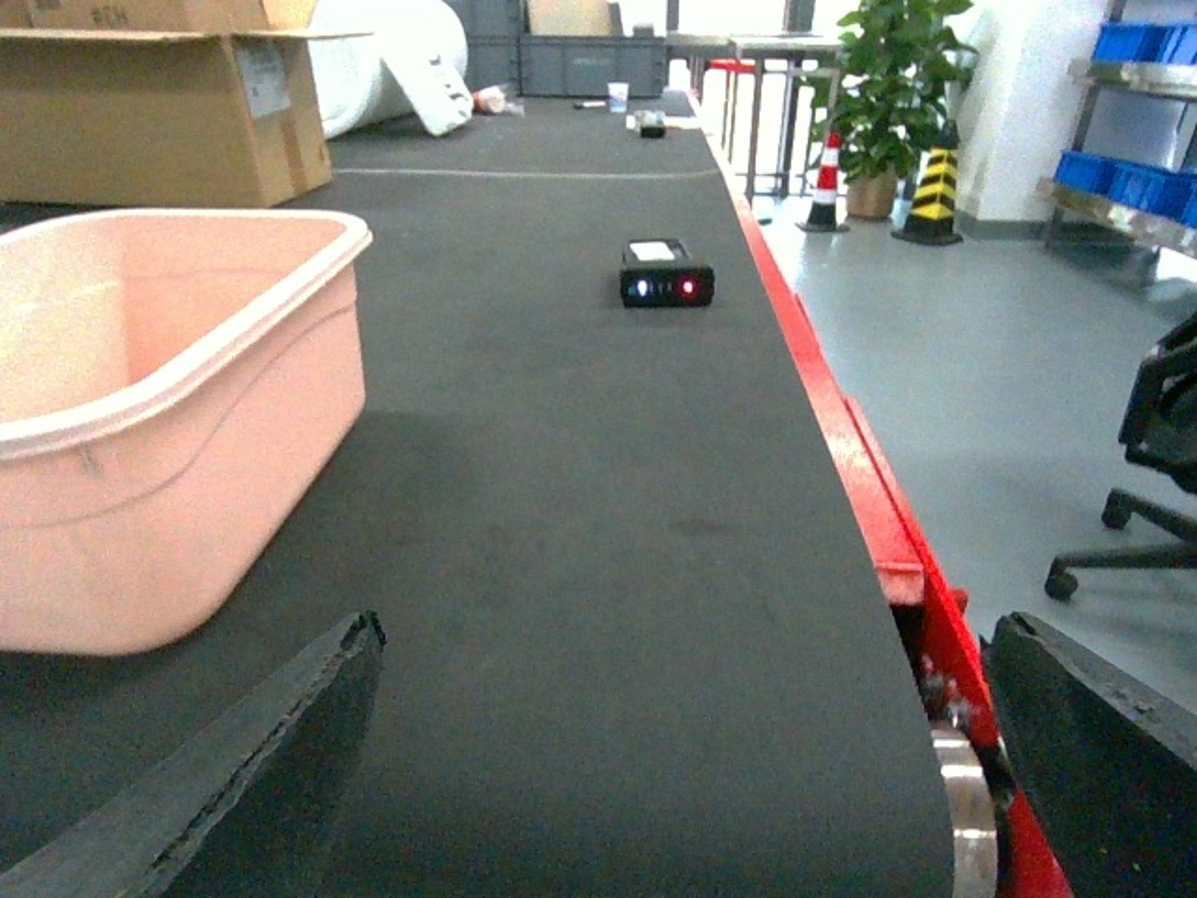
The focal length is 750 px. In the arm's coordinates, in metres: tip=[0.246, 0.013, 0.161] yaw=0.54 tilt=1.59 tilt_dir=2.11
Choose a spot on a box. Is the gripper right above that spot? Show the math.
Box: pixel (148, 410)
Where the gripper would land: below the picture
Error right in the picture ≈ -0.189 m
Error up in the picture ≈ 0.180 m
Picture right, in the arm's axes = (cos(yaw), sin(yaw)) = (cos(0.54), sin(0.54)) = (0.858, 0.514)
Picture up, in the arm's axes = (-sin(yaw), cos(yaw)) = (-0.514, 0.858)
Move = error right · picture right + error up · picture up = -0.189 · (0.858, 0.514) + 0.180 · (-0.514, 0.858) = (-0.255, 0.057) m
New position = tip + move = (0.246, 0.013) + (-0.255, 0.057) = (-0.009, 0.070) m
Length of the move = √((-0.255)² + 0.057²) = 0.261 m
Lined up (within 0.02 m)? 0.261 ≥ 0.02, so no
